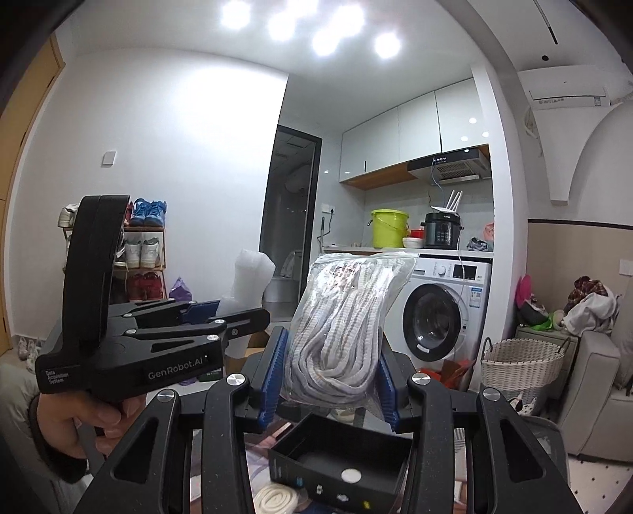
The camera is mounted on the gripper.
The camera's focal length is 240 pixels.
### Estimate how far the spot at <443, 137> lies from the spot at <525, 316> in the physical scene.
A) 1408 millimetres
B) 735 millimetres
A

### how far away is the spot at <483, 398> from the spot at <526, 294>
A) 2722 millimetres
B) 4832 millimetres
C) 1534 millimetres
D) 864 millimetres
C

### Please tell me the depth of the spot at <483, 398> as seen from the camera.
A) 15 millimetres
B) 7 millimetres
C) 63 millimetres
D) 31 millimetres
C

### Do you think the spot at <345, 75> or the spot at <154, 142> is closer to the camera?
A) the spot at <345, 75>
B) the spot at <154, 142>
B

